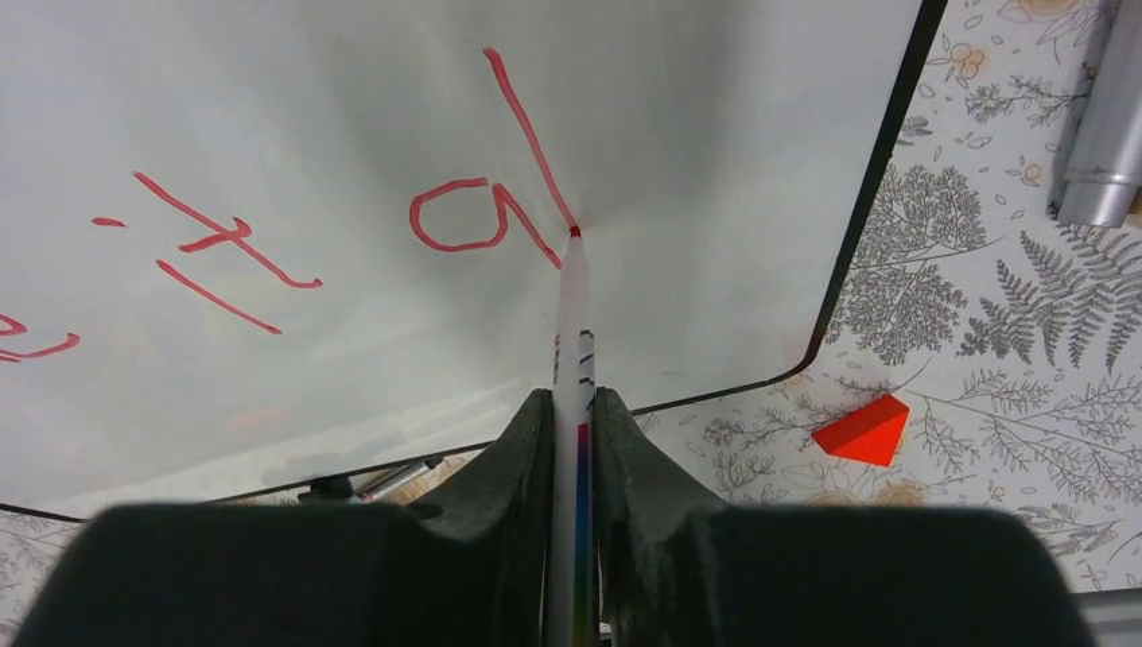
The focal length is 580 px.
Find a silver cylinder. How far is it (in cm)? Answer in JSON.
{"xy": [1104, 165], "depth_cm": 26.8}
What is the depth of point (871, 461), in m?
0.307
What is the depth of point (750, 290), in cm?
21.3
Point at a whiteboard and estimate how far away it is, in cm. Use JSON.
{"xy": [275, 329], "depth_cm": 20.3}
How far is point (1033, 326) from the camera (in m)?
0.311
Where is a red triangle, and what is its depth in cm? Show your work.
Pixel: (862, 437)
Opposite edges: (837, 456), (906, 420)
Apparent span = √((906 − 837)² + (456 − 420)²) = 78 px
Real span ≈ 4.0 cm
Depth = focal length × real span / apparent span = 580 × 4.0 / 78 = 29.7 cm
